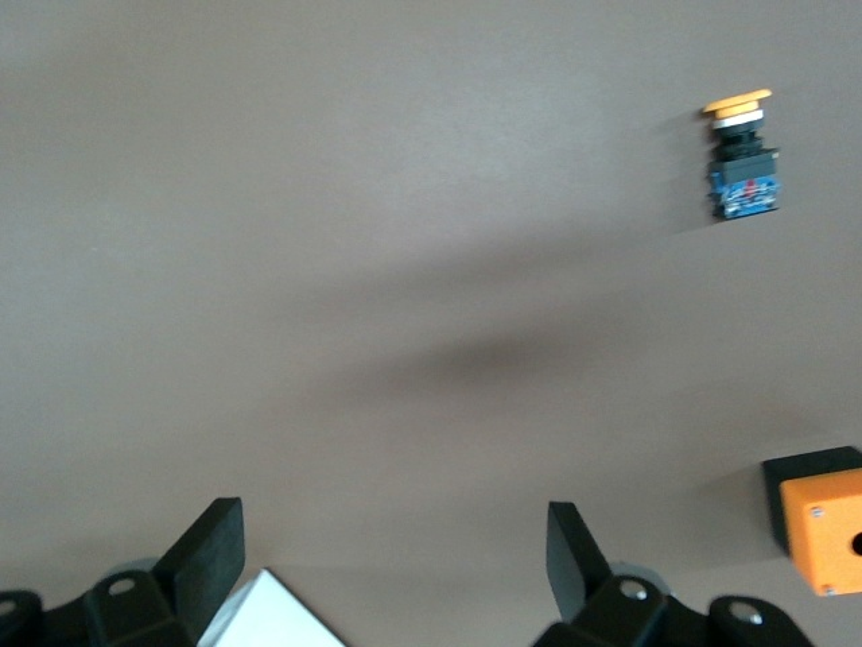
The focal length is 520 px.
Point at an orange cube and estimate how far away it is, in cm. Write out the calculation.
Location: (820, 520)
Endpoints: (811, 453), (825, 595)
Apparent span = √((825 − 811)² + (595 − 453)²) = 143 px
True span ≈ 10.3 cm
Distance = focal length × true span ÷ apparent span = 520 × 10.3 ÷ 143 = 37.5 cm
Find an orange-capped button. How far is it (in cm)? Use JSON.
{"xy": [741, 159], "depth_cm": 34.8}
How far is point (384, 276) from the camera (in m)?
0.425
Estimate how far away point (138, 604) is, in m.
0.101
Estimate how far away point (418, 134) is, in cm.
39.5
